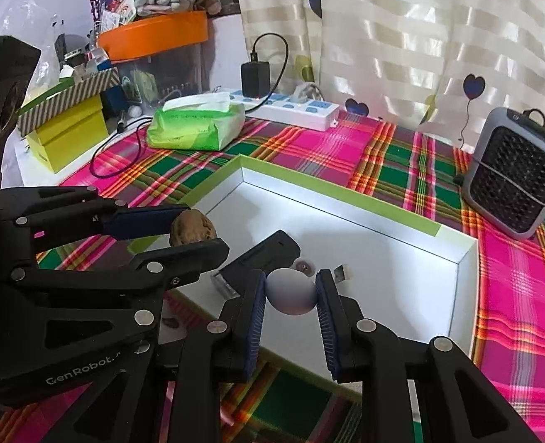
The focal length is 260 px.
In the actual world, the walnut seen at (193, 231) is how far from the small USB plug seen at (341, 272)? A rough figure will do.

About 0.10 m

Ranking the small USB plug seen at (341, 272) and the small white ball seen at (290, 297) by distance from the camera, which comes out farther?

The small USB plug

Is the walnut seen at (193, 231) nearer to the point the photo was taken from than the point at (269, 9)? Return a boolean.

True

